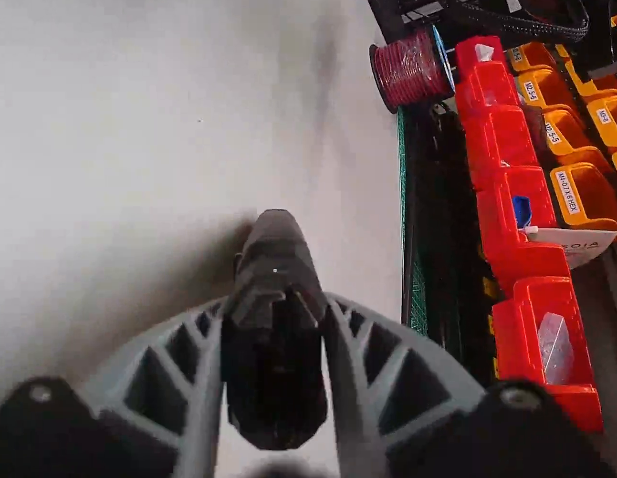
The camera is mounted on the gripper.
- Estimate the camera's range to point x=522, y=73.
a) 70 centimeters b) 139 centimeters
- a)
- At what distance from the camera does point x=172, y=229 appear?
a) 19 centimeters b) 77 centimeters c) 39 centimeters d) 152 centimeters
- a)
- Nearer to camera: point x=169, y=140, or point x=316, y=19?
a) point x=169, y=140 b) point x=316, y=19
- a)
